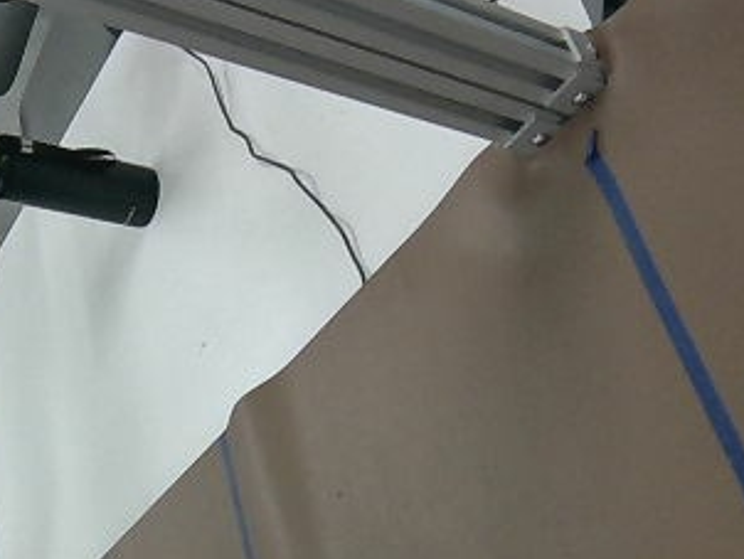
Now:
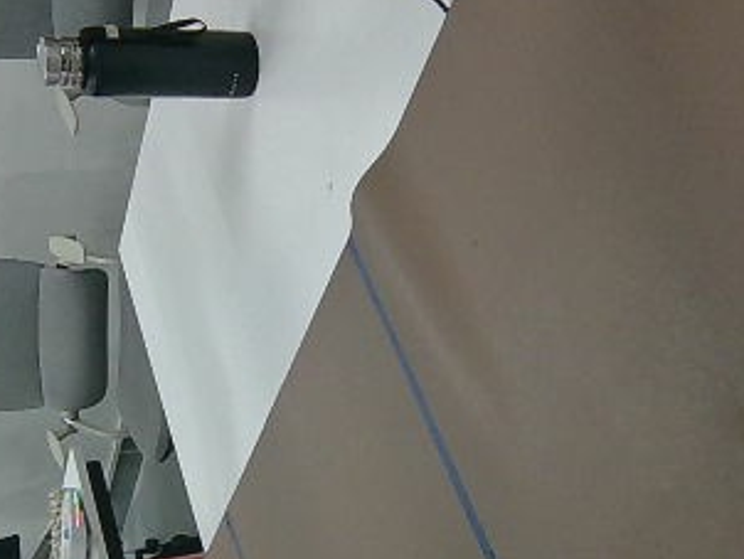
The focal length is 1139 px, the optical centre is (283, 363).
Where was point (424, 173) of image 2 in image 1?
[308, 413]
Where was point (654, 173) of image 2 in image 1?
[509, 512]
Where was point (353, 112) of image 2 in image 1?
[241, 288]
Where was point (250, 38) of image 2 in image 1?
[154, 175]
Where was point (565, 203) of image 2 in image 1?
[429, 499]
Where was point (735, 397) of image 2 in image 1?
out of view
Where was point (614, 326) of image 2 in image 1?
out of view
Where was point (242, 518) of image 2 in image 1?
out of view
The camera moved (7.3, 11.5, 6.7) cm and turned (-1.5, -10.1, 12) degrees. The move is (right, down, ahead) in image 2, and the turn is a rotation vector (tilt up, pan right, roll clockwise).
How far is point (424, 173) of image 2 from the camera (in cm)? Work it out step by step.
Match in image 1: (308, 413)
Lens distortion: small
With the camera's turn undone = (308, 413) rotated by (1.5, 10.1, -12) degrees = (517, 356)
Shift in y = 356 − 173 = 183 px
Pixels from centre = 356 − 363 = -7 px
Depth = (focal length × move down − pixels from centre × move ahead) / shift = (1139 × 11.5 − (-7) × 6.7) / 183 = (13098.5 − (-46.9)) / 183 = 13145.4 / 183 = 71.8 cm
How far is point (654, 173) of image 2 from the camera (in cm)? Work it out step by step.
Match in image 1: (509, 512)
Lens distortion: small
With the camera's turn undone = (509, 512) rotated by (1.5, 10.1, -12) degrees = (750, 415)
Shift in y = 415 − 173 = 242 px
Pixels from centre = 415 − 363 = 52 px
Depth = (focal length × move down − pixels from centre × move ahead) / shift = (1139 × 11.5 − 52 × 6.7) / 242 = (13098.5 − 348.4) / 242 = 12750.1 / 242 = 52.7 cm
